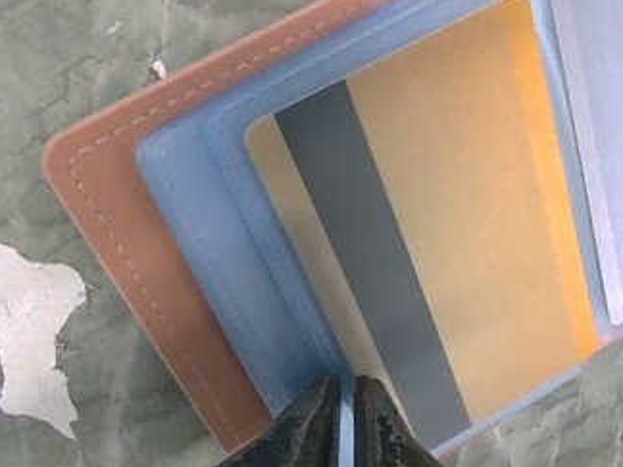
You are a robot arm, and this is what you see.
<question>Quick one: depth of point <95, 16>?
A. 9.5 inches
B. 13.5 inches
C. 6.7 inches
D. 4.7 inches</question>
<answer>D</answer>
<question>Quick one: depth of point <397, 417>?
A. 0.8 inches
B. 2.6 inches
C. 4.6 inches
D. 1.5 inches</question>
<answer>C</answer>
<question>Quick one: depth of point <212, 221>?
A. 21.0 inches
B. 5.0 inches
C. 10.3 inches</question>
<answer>B</answer>
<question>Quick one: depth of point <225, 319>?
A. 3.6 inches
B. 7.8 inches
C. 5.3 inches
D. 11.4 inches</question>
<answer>C</answer>
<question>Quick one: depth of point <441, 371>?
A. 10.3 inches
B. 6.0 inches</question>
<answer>B</answer>
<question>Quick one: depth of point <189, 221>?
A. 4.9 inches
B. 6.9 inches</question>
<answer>A</answer>
